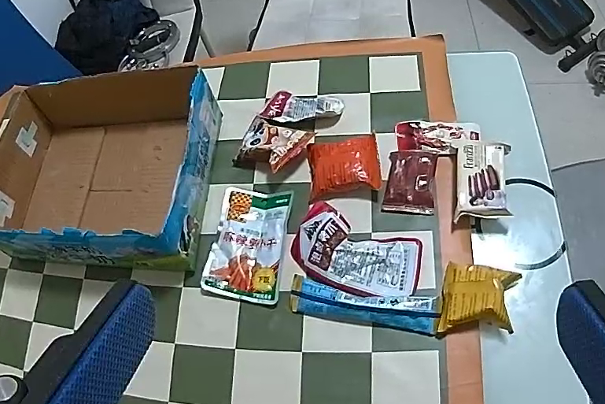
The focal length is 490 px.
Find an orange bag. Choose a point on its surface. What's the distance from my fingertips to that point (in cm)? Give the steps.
Where the fingertips would meet: at (358, 277), depth ≈ 12.9 cm
Orange bag: at (343, 165), depth ≈ 63.5 cm
Forward = object depth - fingertip depth = 63.5 - 12.9 = 50.6 cm
Right of the fingertips ≈ -1.5 cm
Down from the fingertips ≈ -0.8 cm
Total distance = √(forward² + right² + down²) = √(50.6² + (-1.5)² + (-0.8)²) = 50.6 cm
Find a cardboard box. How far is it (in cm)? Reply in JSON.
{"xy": [94, 168], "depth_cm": 69.0}
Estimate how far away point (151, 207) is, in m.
0.64
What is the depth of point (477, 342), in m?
0.52
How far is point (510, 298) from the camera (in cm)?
54.4
